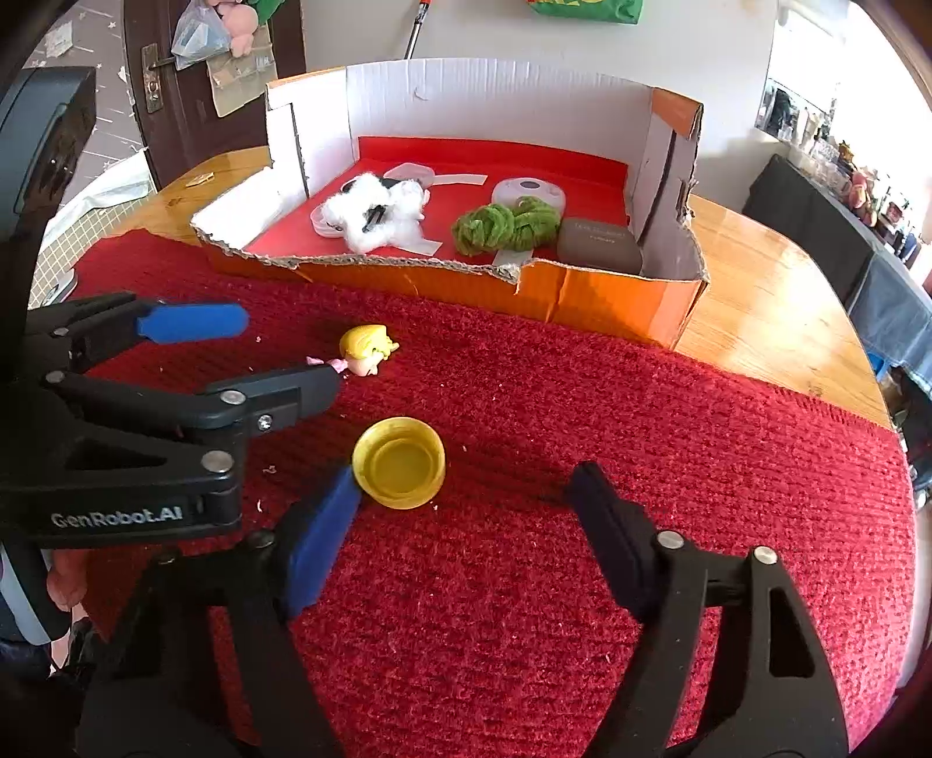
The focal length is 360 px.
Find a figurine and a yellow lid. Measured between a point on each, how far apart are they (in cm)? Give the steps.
Figurine: pixel (367, 346), depth ≈ 13.6 cm
Yellow lid: pixel (399, 462), depth ≈ 11.5 cm
Offset across the image ≈ 4.3 cm
Depth offset = 13.6 - 11.5 = 2.1 cm
Total distance = √(offset across the image² + depth offset²) = √(4.3² + 2.1²) = 4.8 cm
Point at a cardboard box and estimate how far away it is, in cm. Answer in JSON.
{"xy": [619, 143], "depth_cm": 23.3}
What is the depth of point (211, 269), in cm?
18.9
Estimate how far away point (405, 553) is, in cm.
10.4
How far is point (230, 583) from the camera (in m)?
0.05
